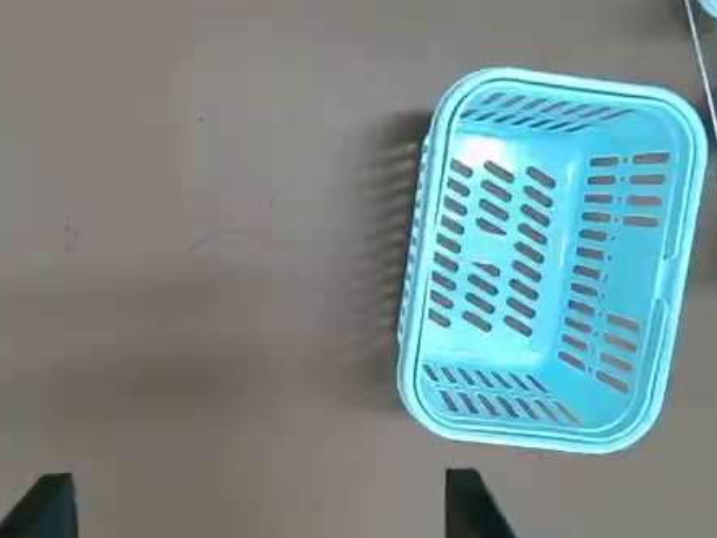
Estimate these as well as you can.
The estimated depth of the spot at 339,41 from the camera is 22.8 in.
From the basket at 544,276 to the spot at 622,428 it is 6.6 in.
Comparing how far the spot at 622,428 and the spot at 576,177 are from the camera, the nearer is the spot at 622,428.
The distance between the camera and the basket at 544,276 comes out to 24.6 in.
